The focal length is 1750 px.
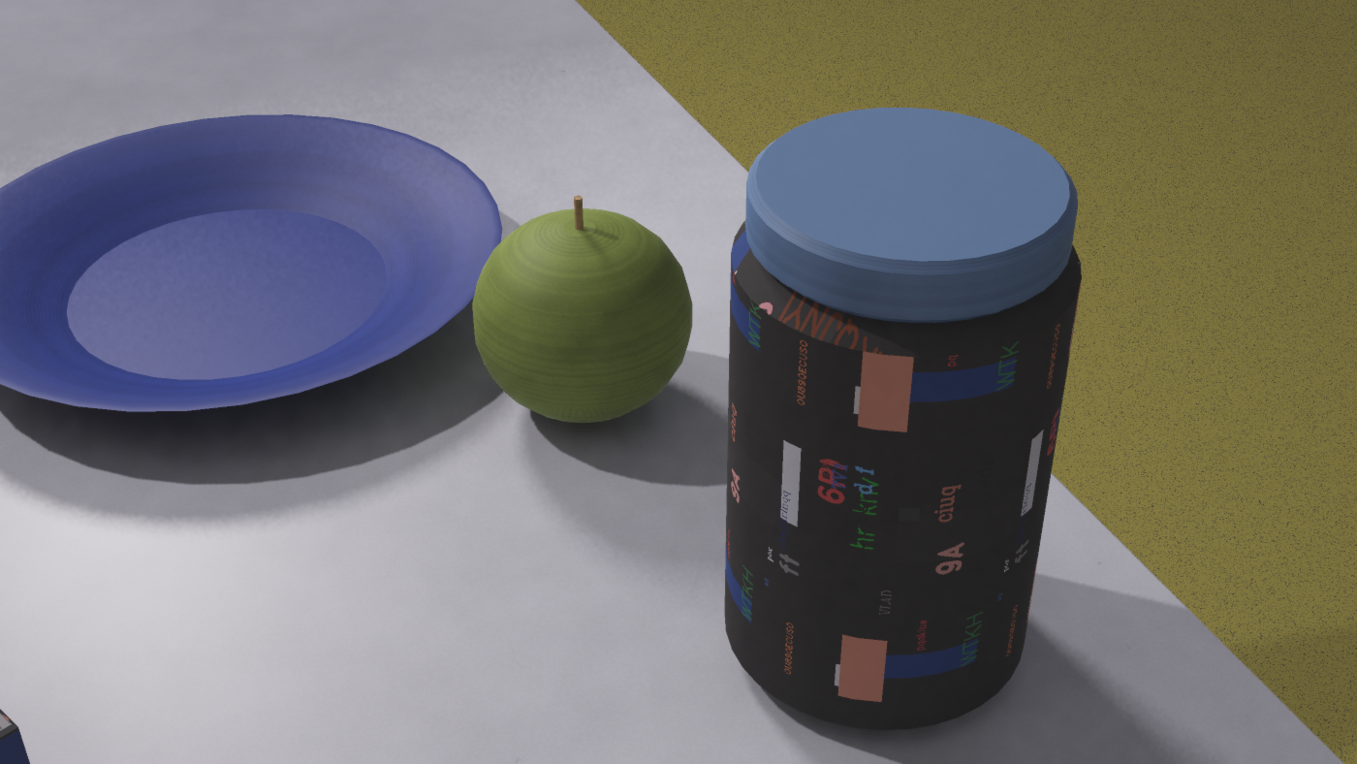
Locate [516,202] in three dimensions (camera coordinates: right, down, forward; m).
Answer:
(-0.060, -0.066, 0.643)

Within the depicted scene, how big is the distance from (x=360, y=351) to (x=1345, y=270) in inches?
64.95

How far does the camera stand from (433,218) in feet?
1.995

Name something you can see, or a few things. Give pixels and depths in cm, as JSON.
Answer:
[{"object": "jar", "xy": [894, 410], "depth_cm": 36.8}]

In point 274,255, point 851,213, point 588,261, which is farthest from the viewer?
point 274,255

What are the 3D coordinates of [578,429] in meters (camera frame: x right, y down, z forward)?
(-0.030, 0.015, 0.532)

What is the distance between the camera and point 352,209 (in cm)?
62.6

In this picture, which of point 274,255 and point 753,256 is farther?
point 274,255

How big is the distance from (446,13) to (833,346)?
1.524 feet

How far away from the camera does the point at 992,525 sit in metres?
0.394

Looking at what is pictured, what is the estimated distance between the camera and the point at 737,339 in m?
0.392

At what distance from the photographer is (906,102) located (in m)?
2.290

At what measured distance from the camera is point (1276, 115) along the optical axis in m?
2.257

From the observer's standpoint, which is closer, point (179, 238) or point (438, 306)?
point (438, 306)

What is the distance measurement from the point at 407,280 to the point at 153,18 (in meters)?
0.268

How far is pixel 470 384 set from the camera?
551 millimetres

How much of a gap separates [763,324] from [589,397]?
0.455 feet

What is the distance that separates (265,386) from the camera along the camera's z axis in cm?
52.5
